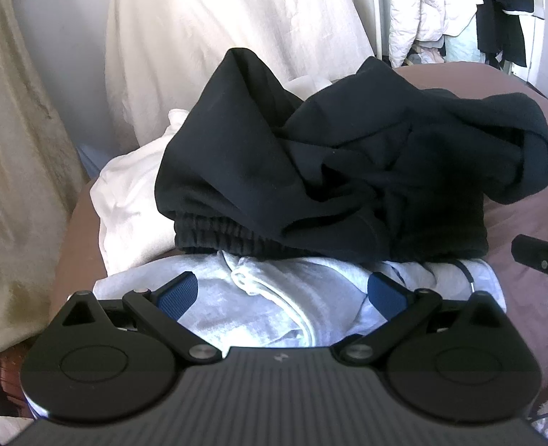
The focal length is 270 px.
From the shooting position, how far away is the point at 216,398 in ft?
0.17

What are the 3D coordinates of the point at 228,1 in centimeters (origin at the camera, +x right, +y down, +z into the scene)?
(-12.1, -56.9, 50.3)

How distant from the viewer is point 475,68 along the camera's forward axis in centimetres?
58.8

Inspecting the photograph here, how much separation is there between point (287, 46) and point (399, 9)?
59.3 cm

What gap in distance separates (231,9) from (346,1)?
0.39 metres

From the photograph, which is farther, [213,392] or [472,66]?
[472,66]

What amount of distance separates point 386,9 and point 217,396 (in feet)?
4.26

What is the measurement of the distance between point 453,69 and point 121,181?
92.1 centimetres

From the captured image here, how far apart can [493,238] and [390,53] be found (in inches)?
42.74

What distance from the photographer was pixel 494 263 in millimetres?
204

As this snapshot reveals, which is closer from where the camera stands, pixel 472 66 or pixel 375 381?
pixel 375 381

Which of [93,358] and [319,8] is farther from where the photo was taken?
[319,8]

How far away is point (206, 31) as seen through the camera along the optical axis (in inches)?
21.99

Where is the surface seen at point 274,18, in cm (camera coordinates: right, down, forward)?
(-0.4, -58.3, 60.1)

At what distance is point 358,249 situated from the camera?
0.17 meters

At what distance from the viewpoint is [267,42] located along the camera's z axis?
633mm

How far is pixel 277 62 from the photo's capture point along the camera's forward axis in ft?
2.27

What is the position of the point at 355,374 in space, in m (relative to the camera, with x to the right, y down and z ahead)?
(0.019, 0.036, 0.054)

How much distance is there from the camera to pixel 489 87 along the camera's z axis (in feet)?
1.60

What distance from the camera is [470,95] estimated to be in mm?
466

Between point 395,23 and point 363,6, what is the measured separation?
6.01 inches
